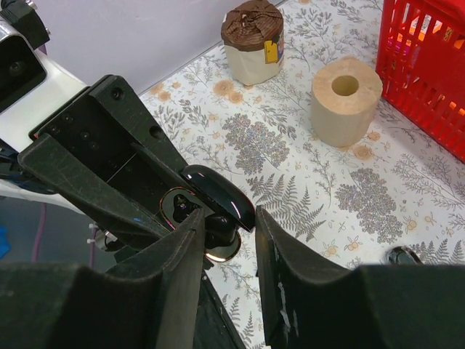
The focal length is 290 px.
What's the approach distance from the fingertips to the red basket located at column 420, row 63? Answer in centimeters. No need to be exact. Spell it out.
Thirty centimetres.
How far laterally do the gripper fingers have to travel to be aligned with the red basket? Answer in centimeters. No need to be exact. Spell it out.
Twenty-seven centimetres to the right.
